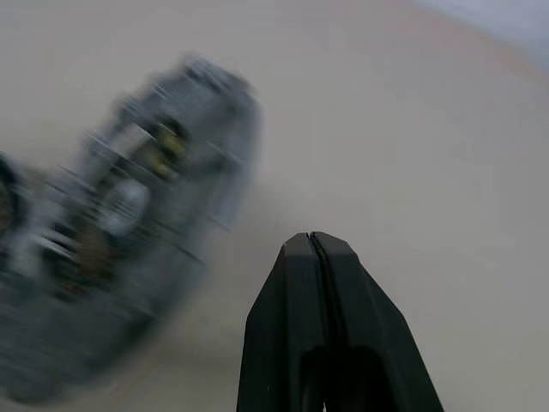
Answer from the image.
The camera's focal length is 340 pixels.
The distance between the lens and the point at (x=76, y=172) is 141 mm.
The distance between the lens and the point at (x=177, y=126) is 143 mm.
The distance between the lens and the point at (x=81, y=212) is 130 mm.
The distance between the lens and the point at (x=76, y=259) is 120 mm.
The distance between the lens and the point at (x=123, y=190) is 134 mm.
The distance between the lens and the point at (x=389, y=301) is 65 mm.
